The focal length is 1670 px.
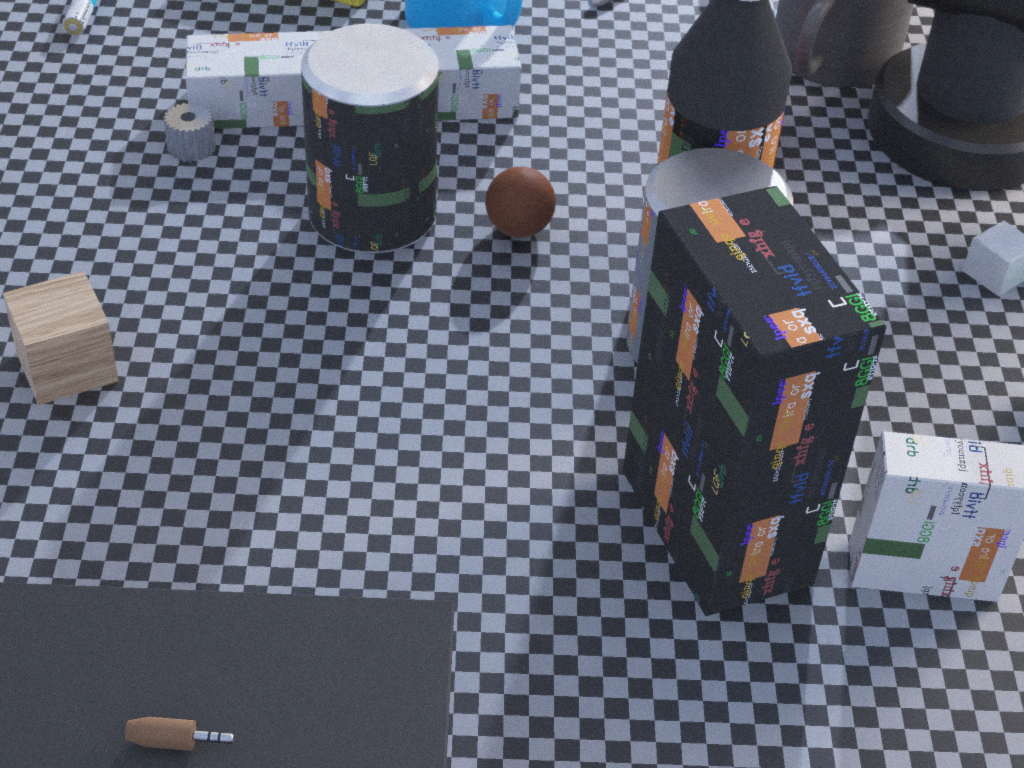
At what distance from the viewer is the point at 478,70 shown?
101.9 cm

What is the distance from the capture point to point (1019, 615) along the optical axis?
789 millimetres

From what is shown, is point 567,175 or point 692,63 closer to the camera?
point 692,63

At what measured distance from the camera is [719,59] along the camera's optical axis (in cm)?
83.4

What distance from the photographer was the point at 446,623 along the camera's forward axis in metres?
0.622

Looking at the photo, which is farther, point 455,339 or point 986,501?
point 455,339

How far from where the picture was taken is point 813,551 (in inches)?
30.51

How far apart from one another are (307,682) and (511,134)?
514 mm

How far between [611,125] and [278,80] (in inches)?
8.21

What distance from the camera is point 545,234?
97.0cm

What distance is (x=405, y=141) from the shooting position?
898mm

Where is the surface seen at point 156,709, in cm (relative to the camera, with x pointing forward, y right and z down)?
(59.0, -12.6, 11.5)

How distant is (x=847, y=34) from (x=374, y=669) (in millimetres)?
617

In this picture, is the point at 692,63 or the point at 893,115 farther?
the point at 893,115

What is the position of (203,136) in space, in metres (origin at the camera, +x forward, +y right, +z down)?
(0.995, -0.184, -0.147)

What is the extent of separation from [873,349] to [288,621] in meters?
0.261

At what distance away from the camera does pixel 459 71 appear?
1.018m
